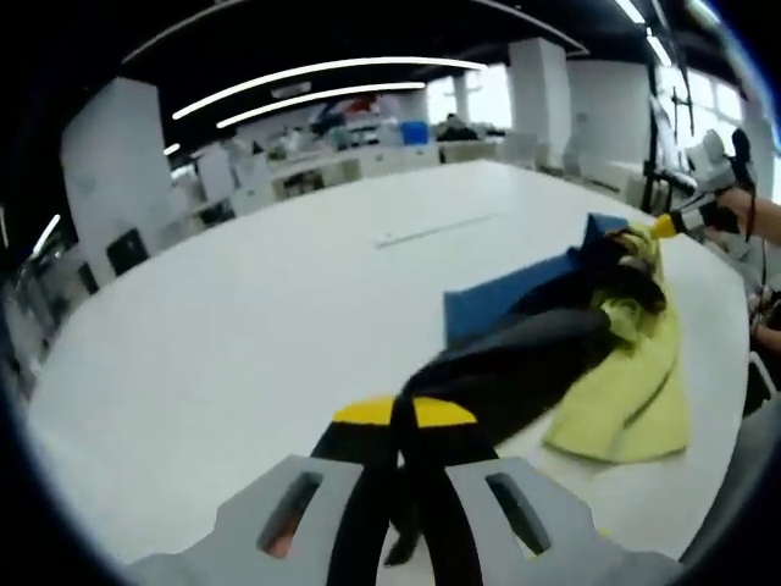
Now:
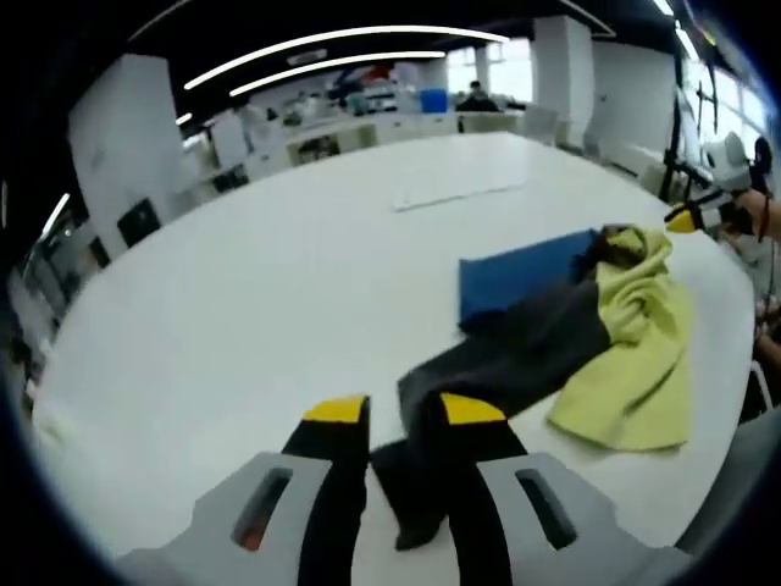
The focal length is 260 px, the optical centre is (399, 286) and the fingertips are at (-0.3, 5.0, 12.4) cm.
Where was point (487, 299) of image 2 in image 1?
[472, 328]
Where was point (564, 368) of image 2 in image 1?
[558, 385]
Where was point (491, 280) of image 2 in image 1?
[475, 309]
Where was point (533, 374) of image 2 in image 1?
[526, 393]
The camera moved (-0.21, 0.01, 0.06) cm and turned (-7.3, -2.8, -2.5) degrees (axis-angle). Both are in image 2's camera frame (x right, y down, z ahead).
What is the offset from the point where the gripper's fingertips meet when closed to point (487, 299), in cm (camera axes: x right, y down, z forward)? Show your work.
In image 1: (472, 328)
Lens distortion: small
With the camera's turn undone = (472, 328) rotated by (7.3, 2.8, 2.5) degrees = (484, 298)
Shift in x = 484 - 487 = -3 px, too small to triangulate
Estimated depth ≈ 23.1 cm
Right of the camera ≈ 8.1 cm
Down from the camera ≈ 1.2 cm
Offset = (right, down, depth) - fingertips = (8.1, 1.2, 23.1) - (-0.3, 5.0, 12.4) = (8.4, -3.8, 10.7) cm
Between the fingers? no
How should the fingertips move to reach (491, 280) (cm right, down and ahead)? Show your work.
In image 1: (475, 309)
Lens distortion: small
With the camera's turn undone = (475, 309) rotated by (7.3, 2.8, 2.5) degrees = (488, 280)
Shift in x = 488 - 491 = -3 px, too small to triangulate
Estimated depth ≈ 25.6 cm
Right of the camera ≈ 9.4 cm
Down from the camera ≈ -0.7 cm
Offset = (right, down, depth) - fingertips = (9.4, -0.7, 25.6) - (-0.3, 5.0, 12.4) = (9.7, -5.7, 13.2) cm
Between the fingers? no
